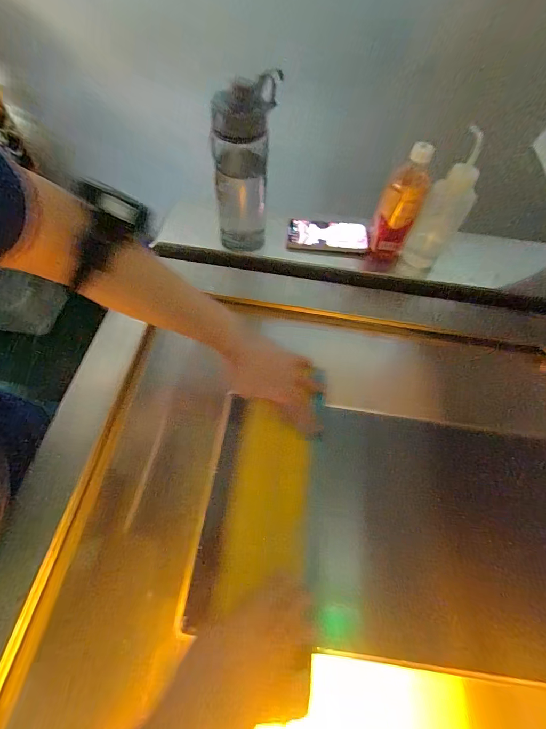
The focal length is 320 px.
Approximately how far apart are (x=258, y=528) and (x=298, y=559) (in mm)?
91

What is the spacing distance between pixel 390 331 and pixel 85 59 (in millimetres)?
1304

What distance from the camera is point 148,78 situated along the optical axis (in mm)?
1010

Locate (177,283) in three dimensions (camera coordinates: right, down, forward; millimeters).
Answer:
(-120, -102, 405)

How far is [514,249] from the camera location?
0.59 metres

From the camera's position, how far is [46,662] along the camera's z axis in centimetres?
54.6

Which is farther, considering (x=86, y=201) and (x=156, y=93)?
(x=156, y=93)

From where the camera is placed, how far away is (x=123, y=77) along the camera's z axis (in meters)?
1.02

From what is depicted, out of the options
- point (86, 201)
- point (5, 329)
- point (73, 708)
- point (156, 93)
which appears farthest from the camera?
point (156, 93)

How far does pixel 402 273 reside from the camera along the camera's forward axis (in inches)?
24.90

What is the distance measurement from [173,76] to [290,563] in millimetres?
1276

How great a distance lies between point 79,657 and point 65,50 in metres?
1.61

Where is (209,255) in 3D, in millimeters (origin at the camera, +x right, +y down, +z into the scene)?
(-127, -218, 641)

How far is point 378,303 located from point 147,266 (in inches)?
16.60

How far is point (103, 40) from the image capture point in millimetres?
944

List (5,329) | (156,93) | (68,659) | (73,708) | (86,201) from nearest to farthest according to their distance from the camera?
1. (86,201)
2. (5,329)
3. (73,708)
4. (68,659)
5. (156,93)

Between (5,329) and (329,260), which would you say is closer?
(5,329)

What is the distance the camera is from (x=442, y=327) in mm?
604

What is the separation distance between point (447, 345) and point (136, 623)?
2.534ft

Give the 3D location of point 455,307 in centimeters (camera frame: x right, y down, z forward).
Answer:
(34.5, -10.8, 60.9)

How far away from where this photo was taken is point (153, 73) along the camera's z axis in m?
1.00

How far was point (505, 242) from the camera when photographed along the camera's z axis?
59.6cm
